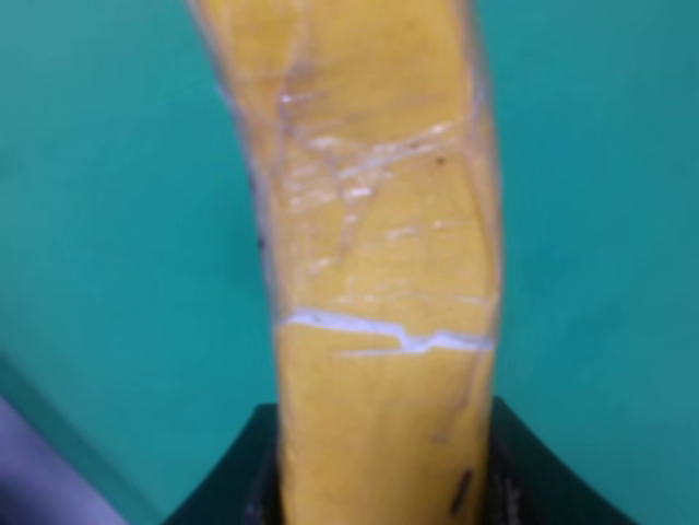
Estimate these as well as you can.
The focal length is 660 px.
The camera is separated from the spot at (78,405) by 310 millimetres.
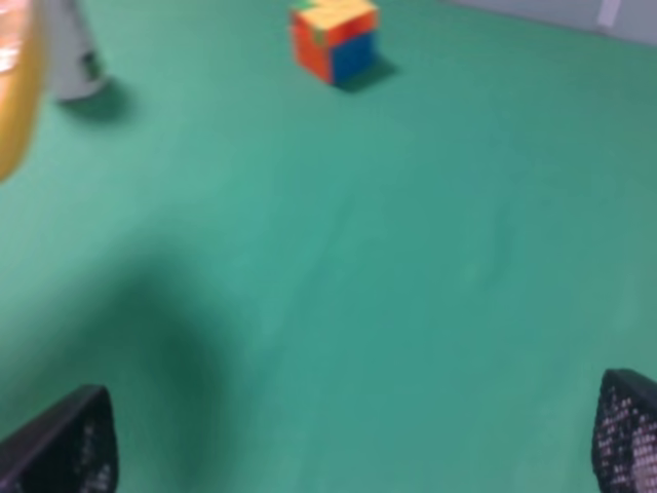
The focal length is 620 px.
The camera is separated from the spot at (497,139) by 561 millimetres.
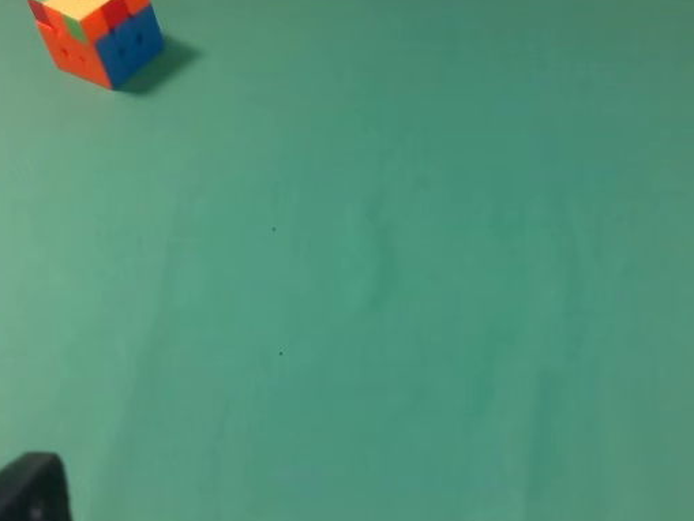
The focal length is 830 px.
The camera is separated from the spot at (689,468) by 391 millimetres.
